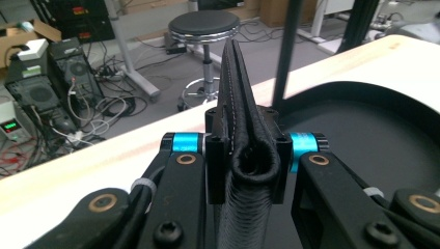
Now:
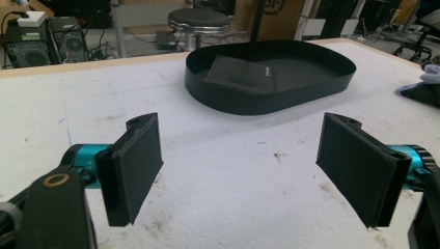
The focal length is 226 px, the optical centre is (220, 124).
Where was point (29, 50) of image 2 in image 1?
[32, 86]
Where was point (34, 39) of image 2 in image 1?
[35, 75]
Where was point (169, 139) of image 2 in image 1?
out of view
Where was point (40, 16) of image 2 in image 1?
[40, 45]
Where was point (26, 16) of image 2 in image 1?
[26, 48]
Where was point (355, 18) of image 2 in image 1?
out of view
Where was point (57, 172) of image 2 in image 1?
on the gripper
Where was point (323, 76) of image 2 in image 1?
[395, 144]
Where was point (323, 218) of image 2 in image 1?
out of view
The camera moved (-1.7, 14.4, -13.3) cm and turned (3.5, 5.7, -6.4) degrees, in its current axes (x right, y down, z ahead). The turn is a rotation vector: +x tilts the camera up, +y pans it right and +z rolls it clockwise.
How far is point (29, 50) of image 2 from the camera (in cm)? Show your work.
Match in image 1: (32, 86)
Lens distortion: small
Without the rotation = (32, 86) rotated by (-3.5, -5.7, 6.4) degrees = (-2, 74)
Disparity in x = -2 - 29 = -31 px
Pixels from centre = -2 - 220 = -222 px
Depth = (focal length * move right - pixels from centre * move ahead) / disparity = (226 * (-1.7) - (-222) * (-13.3)) / (-31) = (-384.2 - 2952.6) / (-31) = -3336.8 / (-31) = 107.6 cm
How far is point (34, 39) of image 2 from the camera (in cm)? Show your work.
Match in image 1: (35, 75)
Lens distortion: small
Without the rotation = (35, 75) rotated by (-3.5, -5.7, 6.4) degrees = (4, 62)
Disparity in x = 4 - 34 = -30 px
Pixels from centre = 4 - 220 = -216 px
Depth = (focal length * move right - pixels from centre * move ahead) / disparity = (226 * (-1.7) - (-216) * (-13.3)) / (-30) = (-384.2 - 2872.8) / (-30) = -3257 / (-30) = 108.6 cm
